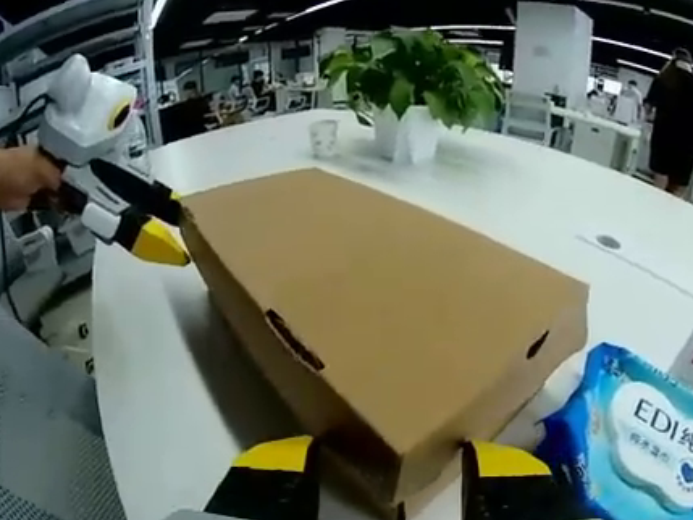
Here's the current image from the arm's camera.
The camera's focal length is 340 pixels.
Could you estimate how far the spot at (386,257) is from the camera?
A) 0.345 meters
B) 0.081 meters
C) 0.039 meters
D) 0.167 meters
D) 0.167 meters
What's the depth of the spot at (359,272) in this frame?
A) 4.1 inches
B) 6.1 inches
B) 6.1 inches
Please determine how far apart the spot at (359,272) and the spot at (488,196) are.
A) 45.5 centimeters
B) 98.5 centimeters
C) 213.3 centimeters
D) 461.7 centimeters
A) 45.5 centimeters
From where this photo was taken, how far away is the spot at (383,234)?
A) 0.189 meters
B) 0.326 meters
A) 0.189 meters
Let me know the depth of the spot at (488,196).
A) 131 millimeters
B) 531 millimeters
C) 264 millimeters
B) 531 millimeters
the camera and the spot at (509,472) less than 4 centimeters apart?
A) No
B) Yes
A) No
